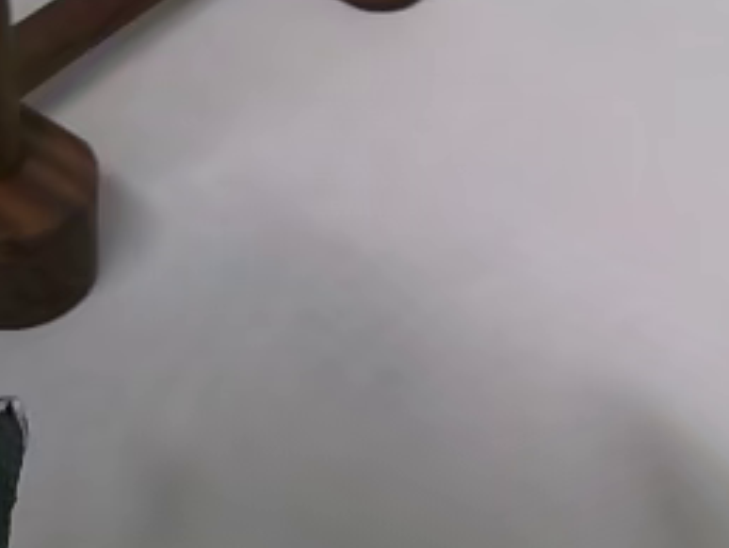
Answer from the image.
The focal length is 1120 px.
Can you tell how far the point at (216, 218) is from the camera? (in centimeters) 17 cm, roughly.
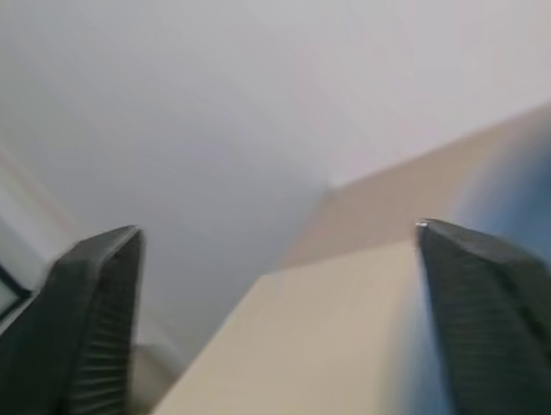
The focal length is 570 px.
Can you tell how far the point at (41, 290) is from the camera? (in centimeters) 7 cm, roughly.
